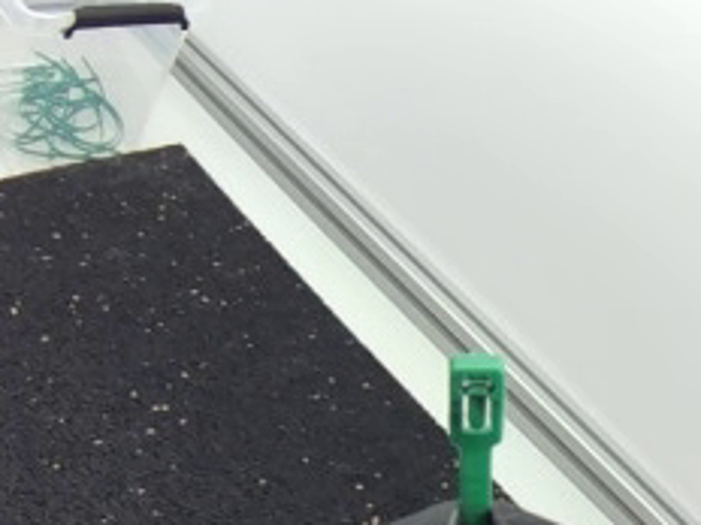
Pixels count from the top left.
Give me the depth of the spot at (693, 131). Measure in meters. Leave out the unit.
0.48
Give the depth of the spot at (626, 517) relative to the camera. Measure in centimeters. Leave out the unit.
54
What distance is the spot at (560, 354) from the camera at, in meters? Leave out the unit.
0.60
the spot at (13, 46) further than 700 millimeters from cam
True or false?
False
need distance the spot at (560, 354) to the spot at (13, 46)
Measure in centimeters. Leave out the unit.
55
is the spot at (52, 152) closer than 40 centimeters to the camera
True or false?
False
